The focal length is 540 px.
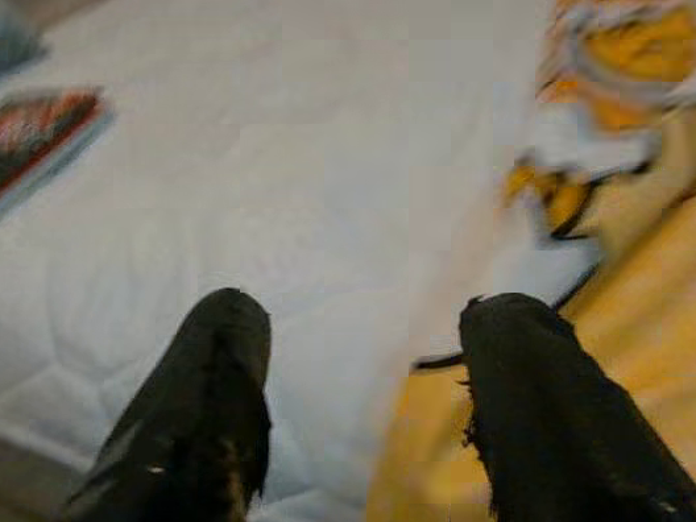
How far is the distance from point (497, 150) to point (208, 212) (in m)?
0.22

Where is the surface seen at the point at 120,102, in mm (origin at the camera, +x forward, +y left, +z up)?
(555, 240, 167)

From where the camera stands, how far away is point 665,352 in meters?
0.24

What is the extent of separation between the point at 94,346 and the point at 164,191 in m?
0.14

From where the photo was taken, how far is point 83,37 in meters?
0.77

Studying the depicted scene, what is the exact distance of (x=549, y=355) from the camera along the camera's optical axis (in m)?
0.08

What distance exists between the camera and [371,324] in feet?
0.99

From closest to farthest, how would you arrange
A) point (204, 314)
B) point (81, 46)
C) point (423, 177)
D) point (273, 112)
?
point (204, 314) < point (423, 177) < point (273, 112) < point (81, 46)

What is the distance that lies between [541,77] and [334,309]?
0.973ft

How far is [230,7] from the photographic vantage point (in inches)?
30.55

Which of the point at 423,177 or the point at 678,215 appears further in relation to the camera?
the point at 423,177

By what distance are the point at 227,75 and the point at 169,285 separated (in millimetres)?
308

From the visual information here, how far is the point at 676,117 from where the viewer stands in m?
0.31

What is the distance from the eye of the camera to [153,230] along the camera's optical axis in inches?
15.25

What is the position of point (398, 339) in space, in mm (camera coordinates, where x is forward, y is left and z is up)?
(292, -27, -42)

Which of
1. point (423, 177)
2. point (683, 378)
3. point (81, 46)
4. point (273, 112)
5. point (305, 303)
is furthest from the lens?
point (81, 46)

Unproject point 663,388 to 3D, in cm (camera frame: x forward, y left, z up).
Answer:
(23.6, -13.5, -5.5)

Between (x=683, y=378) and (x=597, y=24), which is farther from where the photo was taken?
(x=597, y=24)

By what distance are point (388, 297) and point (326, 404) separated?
70 millimetres

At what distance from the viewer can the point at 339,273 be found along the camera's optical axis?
33.0 centimetres

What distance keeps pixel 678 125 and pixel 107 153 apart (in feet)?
1.43

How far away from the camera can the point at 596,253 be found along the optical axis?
10.34 inches

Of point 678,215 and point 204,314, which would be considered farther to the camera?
point 678,215
